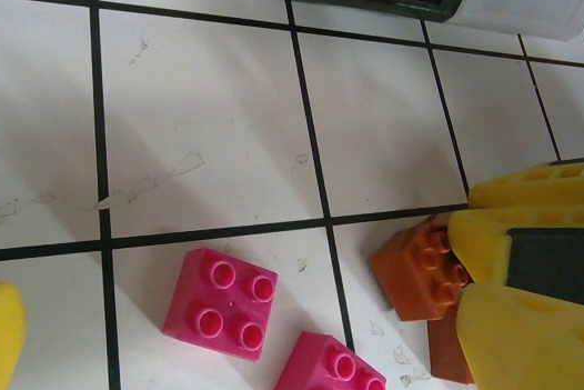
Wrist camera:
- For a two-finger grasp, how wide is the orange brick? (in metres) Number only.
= 0.035
